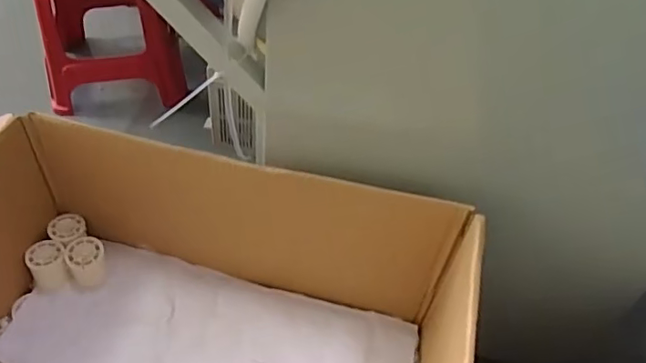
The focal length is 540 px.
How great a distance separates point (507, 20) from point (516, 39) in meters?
0.027

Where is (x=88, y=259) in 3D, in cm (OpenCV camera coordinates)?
(-33.5, 11.2, 72.4)

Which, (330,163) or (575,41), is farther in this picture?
(330,163)

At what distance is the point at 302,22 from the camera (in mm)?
855

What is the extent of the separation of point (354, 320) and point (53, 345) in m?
0.416

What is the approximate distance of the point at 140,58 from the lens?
1317 millimetres

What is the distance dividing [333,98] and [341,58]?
0.203 ft

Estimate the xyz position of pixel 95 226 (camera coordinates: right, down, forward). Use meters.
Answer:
(-0.350, 0.069, 0.781)

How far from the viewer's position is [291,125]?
897mm

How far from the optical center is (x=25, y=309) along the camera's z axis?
0.701 meters

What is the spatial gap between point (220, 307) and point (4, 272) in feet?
1.006

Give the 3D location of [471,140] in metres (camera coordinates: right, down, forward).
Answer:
(0.203, -0.056, 0.843)

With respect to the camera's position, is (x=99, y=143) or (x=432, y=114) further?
(x=432, y=114)

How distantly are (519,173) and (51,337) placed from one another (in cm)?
68.3

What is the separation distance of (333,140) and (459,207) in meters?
0.324

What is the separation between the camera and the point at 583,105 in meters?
0.744

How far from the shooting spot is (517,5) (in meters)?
0.763

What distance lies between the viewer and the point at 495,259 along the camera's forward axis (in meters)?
0.858

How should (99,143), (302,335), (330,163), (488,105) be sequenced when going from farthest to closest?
(330,163)
(488,105)
(302,335)
(99,143)

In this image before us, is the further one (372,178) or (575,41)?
(372,178)

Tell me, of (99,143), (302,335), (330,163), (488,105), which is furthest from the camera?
(330,163)

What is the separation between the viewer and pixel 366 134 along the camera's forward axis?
2.931 feet

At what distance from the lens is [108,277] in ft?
2.440
